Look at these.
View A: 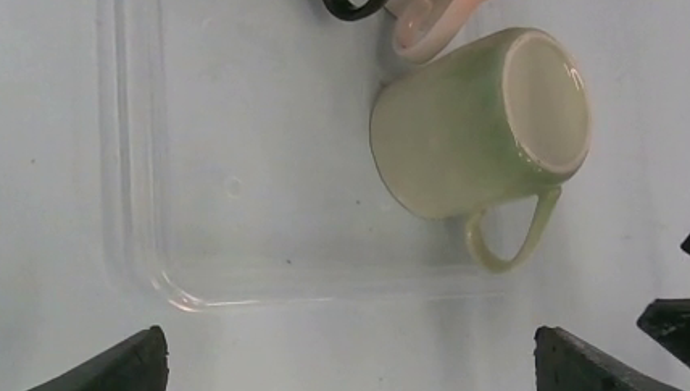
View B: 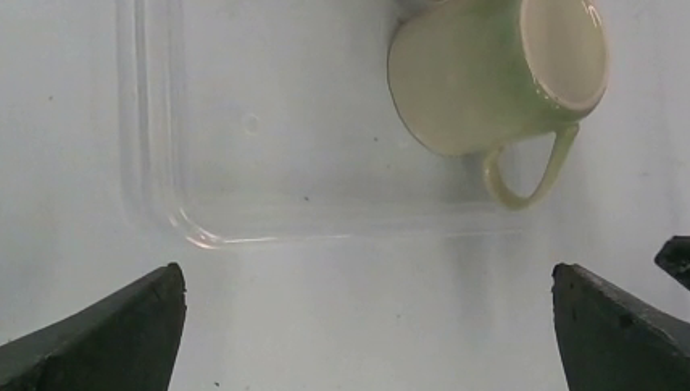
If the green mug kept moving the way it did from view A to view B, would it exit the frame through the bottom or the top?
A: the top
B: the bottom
A: the top
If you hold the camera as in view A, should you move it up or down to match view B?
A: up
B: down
B: down
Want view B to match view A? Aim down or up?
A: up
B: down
A: up
